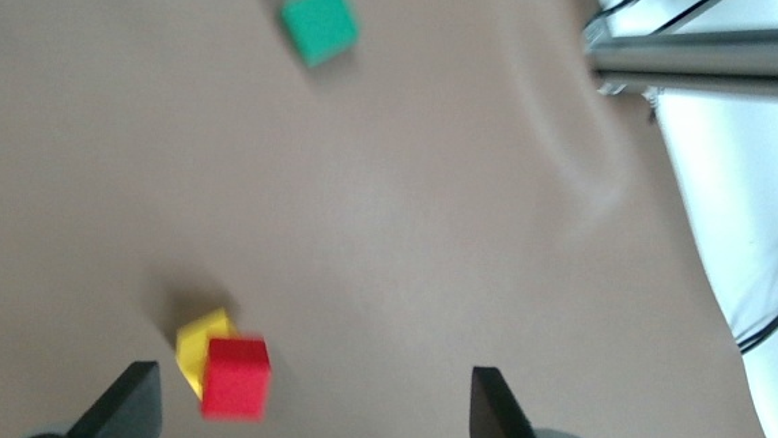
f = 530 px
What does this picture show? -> A gripper's two dark fingers are seen above a brownish surface with a red block, a yellow block and a green block on it, and a metal bar at the upper right.
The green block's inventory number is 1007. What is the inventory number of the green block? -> 1007
Test item: indicate whether the yellow block @ column 197, row 343 is located left or right of the gripper. -> Should be left.
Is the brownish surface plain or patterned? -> Plain
How much should the hand move up or down, in its own frame, to line up with the green cube @ column 320, row 21? -> Looks like 7.1 inches up.
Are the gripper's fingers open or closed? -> Open
